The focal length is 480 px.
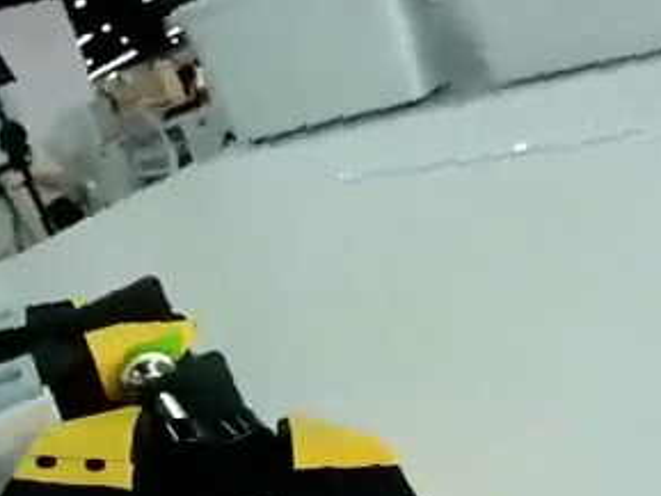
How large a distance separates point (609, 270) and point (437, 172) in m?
0.212

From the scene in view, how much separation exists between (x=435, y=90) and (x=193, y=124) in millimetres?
2615

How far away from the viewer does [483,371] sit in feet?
0.525

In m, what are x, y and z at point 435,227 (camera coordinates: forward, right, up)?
(0.285, 0.063, 0.011)

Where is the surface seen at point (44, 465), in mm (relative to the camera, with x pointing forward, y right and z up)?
(76, -53, -46)

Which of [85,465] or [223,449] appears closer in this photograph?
[85,465]

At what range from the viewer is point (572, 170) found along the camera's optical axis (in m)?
0.291

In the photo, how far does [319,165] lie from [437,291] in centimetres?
33.7

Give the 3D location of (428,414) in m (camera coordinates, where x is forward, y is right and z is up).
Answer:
(0.149, 0.034, -0.054)

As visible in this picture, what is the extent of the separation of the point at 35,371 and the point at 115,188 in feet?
11.533

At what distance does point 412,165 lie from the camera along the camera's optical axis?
16.36 inches

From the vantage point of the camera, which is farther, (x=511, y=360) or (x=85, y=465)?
(x=511, y=360)

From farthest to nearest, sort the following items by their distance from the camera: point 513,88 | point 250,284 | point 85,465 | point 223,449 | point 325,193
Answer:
point 513,88, point 325,193, point 250,284, point 223,449, point 85,465

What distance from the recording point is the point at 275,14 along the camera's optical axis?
0.678 metres

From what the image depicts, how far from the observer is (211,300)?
27.8 centimetres

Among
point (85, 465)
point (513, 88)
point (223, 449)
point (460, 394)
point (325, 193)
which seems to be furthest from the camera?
point (513, 88)

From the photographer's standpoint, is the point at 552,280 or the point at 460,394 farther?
the point at 552,280

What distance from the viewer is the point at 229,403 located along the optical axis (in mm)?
141

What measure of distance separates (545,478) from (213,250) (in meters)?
0.299

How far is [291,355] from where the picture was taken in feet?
0.671

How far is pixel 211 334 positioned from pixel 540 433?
0.167 m

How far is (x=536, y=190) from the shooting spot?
0.284 m

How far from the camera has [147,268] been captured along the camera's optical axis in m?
0.365
